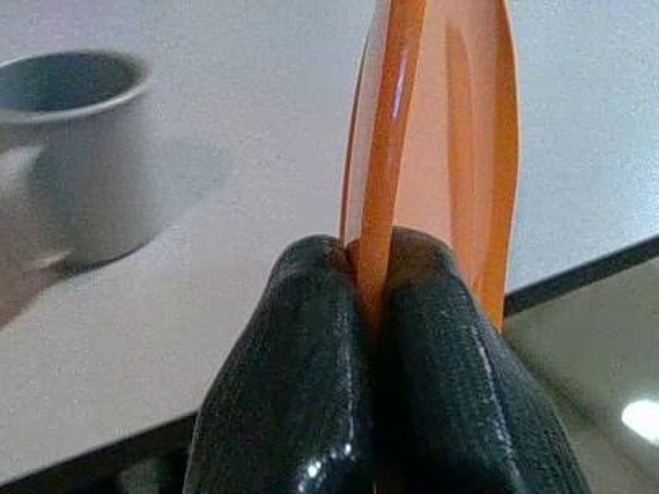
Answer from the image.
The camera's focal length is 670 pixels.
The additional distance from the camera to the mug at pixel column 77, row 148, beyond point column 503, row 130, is 0.05m.
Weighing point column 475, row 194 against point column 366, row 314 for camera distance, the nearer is point column 366, row 314.
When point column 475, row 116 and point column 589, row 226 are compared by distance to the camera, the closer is point column 475, row 116.
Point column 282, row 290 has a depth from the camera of 0.07m.
